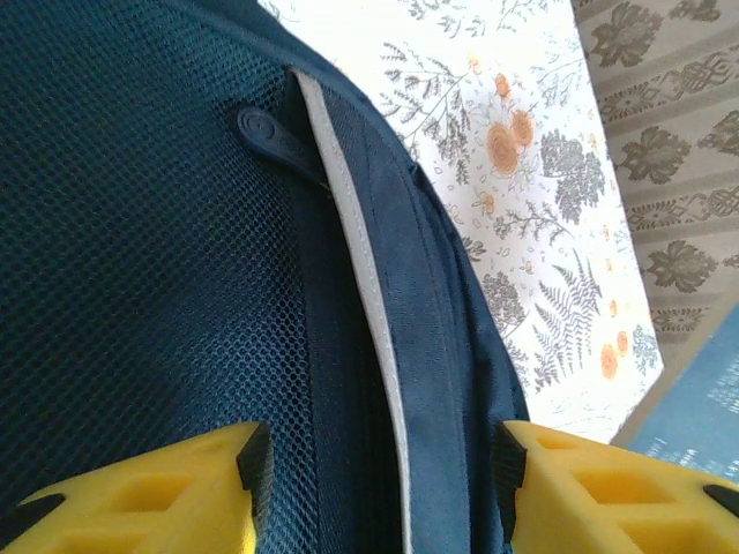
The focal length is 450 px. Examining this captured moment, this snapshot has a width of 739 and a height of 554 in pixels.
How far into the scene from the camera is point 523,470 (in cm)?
7.5

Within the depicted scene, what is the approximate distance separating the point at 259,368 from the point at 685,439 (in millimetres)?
179

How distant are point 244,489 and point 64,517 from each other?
0.086ft

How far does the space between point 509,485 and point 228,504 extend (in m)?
0.050

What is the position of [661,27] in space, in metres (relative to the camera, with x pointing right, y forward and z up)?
(0.313, 0.485, 0.273)

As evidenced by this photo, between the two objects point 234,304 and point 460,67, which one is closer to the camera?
point 234,304

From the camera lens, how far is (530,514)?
0.238 feet

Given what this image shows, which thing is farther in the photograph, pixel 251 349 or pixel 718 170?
pixel 718 170

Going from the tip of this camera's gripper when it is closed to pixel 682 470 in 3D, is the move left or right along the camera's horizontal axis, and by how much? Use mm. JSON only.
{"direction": "right", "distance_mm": 45}

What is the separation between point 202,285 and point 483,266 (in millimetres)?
244

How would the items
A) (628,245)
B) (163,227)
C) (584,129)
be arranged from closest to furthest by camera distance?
(163,227), (584,129), (628,245)

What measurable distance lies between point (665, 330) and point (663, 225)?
142mm

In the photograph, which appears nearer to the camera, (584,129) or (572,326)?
(572,326)

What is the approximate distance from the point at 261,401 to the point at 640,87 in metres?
0.585

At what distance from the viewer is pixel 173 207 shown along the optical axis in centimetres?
10.5

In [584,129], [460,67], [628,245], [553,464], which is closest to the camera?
[553,464]

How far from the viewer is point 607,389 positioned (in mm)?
430

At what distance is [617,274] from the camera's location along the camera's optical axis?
1.553ft

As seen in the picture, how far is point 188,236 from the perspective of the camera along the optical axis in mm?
105

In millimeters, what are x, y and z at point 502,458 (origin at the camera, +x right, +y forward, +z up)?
(25, 86, -35)

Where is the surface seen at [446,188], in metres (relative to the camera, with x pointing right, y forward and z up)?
(0.049, 0.300, 0.059)

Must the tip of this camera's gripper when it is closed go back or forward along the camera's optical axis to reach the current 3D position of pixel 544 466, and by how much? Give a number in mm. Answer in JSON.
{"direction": "back", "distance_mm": 24}

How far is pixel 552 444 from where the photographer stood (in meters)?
0.078

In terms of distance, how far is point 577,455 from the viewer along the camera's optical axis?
2.87 inches

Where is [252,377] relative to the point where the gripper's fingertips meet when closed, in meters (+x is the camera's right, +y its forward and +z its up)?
(-0.031, 0.015, 0.010)

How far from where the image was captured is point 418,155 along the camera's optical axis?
28.6cm

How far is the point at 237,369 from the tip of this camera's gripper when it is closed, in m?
0.038
